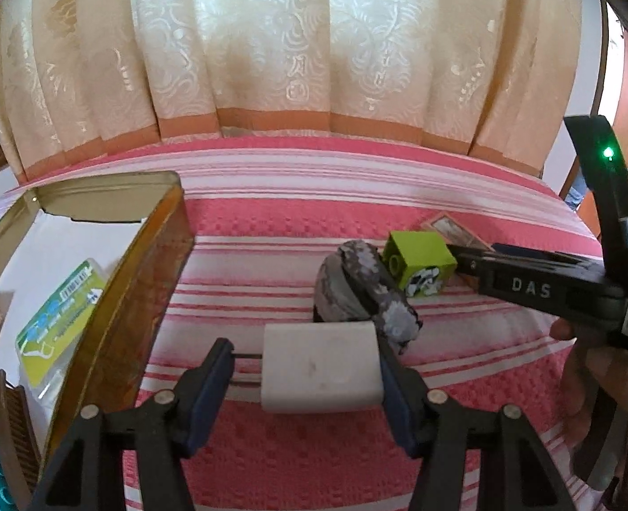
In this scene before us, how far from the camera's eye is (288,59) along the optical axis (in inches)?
10.90

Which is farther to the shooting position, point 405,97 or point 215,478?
point 405,97

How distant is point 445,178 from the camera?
320mm

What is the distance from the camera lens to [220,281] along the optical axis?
163 millimetres

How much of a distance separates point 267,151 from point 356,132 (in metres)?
0.149

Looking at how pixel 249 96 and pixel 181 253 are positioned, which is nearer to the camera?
pixel 181 253

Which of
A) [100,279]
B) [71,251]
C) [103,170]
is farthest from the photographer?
[103,170]

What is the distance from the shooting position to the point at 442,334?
5.90 inches

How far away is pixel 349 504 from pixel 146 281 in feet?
0.472

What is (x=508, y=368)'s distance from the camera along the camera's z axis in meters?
0.133

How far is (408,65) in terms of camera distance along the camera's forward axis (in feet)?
0.966

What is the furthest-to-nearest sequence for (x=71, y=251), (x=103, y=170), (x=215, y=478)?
(x=103, y=170) > (x=71, y=251) > (x=215, y=478)

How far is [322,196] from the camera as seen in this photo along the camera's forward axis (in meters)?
0.246

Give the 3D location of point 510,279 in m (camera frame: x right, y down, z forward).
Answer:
(0.098, 0.010, 0.109)

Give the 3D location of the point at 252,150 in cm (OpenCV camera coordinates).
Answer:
(-7.4, -13.0, 31.2)

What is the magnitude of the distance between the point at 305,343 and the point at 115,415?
0.252 ft

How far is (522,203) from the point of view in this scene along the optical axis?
32.1 cm

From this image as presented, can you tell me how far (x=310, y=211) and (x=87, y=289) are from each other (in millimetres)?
176

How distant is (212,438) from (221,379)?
36 millimetres

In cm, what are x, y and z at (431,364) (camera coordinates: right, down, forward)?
(6.7, 6.0, 13.5)

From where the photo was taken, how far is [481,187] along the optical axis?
32.3 cm

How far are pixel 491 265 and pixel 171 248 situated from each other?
18.0cm

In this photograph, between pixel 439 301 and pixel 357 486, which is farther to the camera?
pixel 439 301
